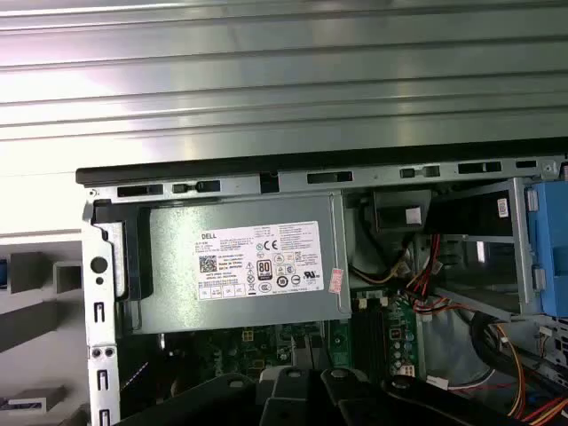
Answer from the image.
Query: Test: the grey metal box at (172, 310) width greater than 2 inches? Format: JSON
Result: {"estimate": true}
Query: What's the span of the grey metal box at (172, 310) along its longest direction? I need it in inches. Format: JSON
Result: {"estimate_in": 4.7}
